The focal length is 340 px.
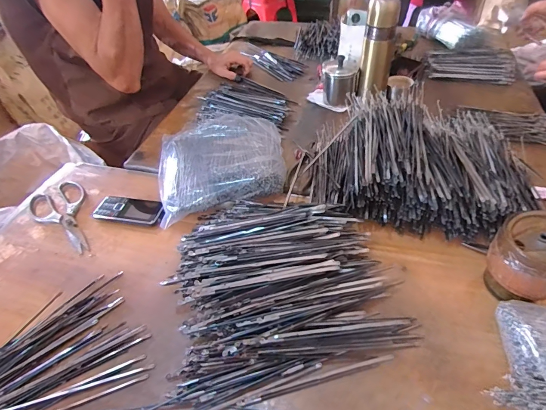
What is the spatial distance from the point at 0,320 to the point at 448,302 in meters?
0.652

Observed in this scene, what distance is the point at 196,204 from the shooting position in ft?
1.847

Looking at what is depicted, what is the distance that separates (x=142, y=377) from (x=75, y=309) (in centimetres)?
15.1

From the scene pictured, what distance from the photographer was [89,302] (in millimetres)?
497

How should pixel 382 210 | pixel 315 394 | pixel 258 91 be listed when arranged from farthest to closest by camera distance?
pixel 258 91 → pixel 382 210 → pixel 315 394

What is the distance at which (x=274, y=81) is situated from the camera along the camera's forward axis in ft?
3.008

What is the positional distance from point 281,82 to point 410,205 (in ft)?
1.815

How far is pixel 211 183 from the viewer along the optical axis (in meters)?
0.582

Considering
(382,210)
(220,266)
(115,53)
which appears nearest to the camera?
(220,266)

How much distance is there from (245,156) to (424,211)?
0.310 m

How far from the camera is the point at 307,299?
17.29 inches

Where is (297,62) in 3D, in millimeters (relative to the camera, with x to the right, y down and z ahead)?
(71, -422, 971)

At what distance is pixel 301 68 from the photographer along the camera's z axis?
0.946m

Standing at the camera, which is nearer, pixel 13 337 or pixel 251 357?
pixel 251 357

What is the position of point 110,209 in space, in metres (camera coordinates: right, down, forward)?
(-0.292, 0.007, 0.608)

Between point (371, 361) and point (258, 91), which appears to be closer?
point (371, 361)

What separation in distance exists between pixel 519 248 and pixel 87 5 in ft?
2.888

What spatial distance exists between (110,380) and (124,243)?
21.9 cm

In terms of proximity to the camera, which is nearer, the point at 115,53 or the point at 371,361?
the point at 371,361

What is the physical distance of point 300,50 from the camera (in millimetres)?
1004

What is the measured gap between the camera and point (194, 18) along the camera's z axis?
157.8 centimetres

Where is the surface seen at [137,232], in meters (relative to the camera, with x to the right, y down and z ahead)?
(-0.238, 0.047, 0.596)

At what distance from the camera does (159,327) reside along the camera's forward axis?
0.471 m
